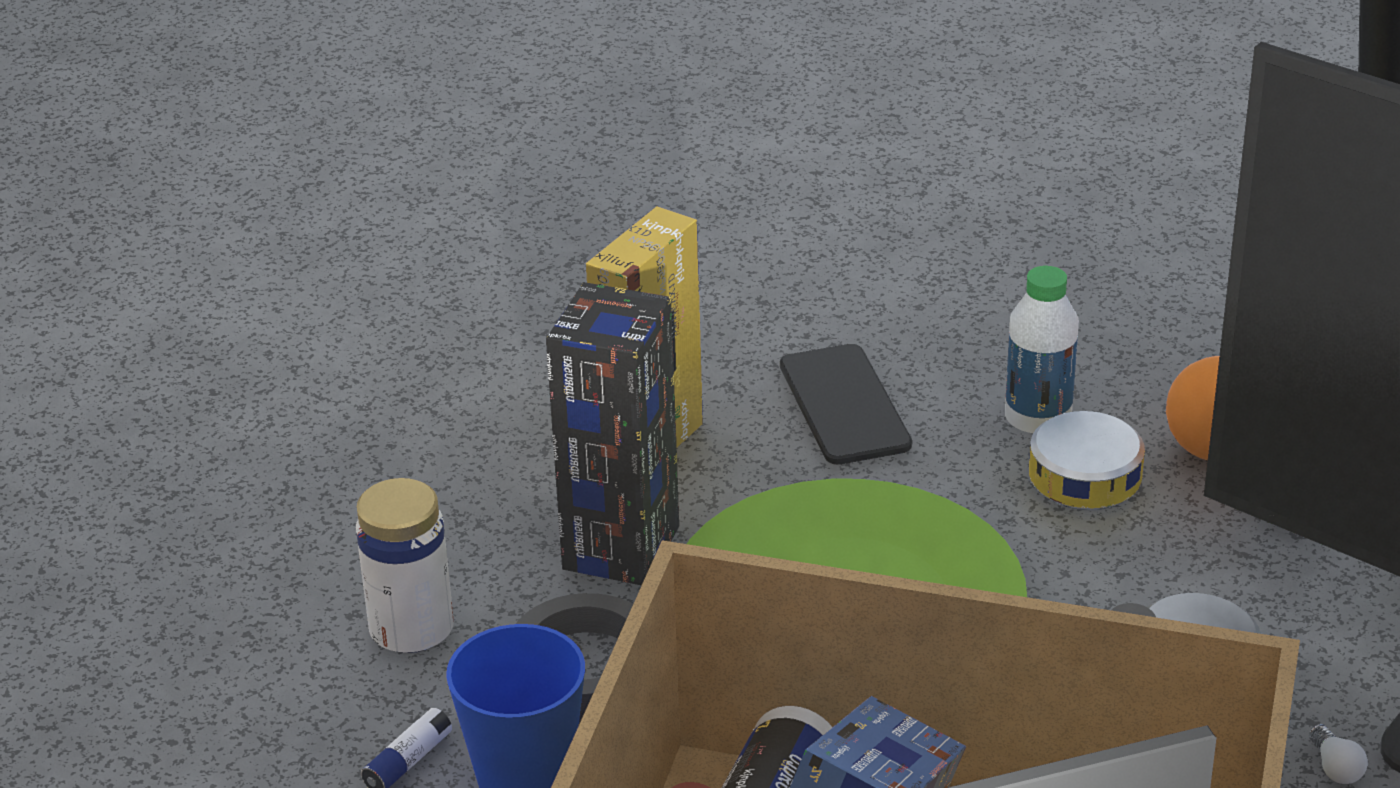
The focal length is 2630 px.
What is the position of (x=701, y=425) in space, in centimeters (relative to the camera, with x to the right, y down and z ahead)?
(0.1, 2.5, 206.1)

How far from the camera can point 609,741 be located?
1.576m

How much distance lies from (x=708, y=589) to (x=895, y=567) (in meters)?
0.268

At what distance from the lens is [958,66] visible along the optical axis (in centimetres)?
251.4

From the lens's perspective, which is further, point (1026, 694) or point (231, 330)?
point (231, 330)

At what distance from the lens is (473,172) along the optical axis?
237.8cm

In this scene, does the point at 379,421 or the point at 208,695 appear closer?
the point at 208,695

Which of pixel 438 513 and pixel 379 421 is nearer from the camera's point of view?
pixel 438 513

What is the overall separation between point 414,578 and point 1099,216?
781mm

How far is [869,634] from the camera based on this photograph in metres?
1.664

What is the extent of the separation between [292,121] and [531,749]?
95.6cm

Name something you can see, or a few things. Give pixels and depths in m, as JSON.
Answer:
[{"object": "battery", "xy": [407, 749], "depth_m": 1.746}, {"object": "bottle", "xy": [1041, 351], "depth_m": 1.996}]

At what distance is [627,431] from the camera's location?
5.986 feet

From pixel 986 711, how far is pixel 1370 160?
0.418 meters

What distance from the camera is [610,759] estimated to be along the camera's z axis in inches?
62.38

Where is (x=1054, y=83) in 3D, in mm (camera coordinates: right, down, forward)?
(334, -293, 2484)

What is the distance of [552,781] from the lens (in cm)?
171.2

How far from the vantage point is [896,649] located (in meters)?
1.665
